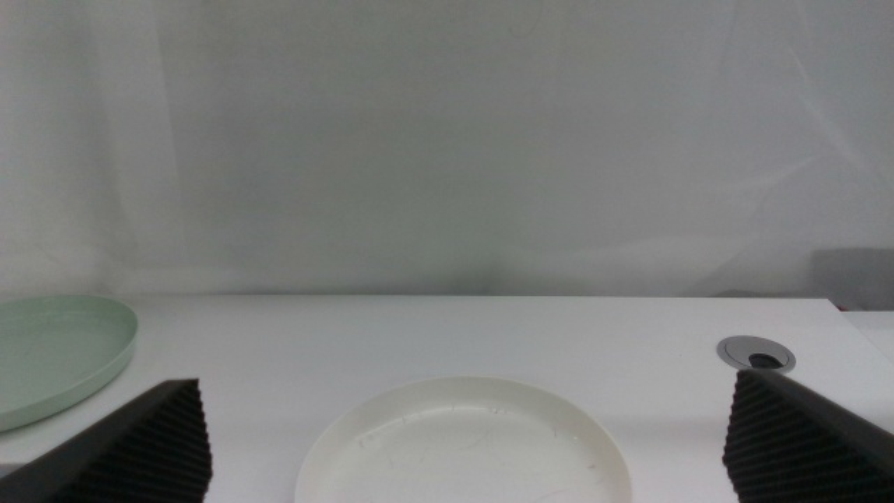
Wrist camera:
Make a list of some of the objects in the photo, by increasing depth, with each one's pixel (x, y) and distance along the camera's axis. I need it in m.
white plate: [443, 439]; 0.401 m
light green plate: [56, 352]; 0.525 m

